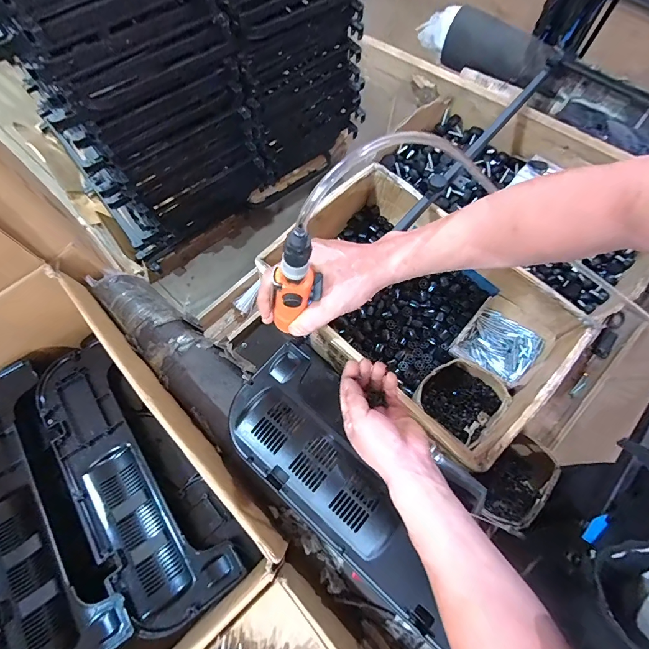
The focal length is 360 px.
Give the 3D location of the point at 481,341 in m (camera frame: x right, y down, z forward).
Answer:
(0.329, 0.037, 0.781)

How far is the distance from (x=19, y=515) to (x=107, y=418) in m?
0.18

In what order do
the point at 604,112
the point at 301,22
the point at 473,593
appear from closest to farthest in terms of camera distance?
the point at 473,593
the point at 604,112
the point at 301,22

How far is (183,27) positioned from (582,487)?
54.21 inches

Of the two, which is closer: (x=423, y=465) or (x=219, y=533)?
(x=423, y=465)

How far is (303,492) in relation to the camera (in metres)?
0.47

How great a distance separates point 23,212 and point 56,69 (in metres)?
0.64

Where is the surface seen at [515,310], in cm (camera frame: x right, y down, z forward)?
(38.1, -2.7, 74.9)

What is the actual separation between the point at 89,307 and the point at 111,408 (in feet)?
0.59

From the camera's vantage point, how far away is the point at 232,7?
984 mm

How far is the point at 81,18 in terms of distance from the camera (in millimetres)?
843

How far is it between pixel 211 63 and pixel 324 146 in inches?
32.79

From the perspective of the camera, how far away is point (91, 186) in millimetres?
1587

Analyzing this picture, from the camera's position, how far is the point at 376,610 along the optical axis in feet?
1.61

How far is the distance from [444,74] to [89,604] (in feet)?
3.93

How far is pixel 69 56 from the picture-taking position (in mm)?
871

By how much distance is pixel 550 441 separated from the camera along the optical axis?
749 mm

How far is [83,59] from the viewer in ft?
2.94

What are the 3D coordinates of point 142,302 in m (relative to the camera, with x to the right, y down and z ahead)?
(-0.323, -0.038, 0.631)

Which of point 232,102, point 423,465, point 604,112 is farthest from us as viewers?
point 232,102

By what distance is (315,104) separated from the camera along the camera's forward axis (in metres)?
1.68

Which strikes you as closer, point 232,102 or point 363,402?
point 363,402

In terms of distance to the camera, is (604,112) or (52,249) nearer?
(52,249)
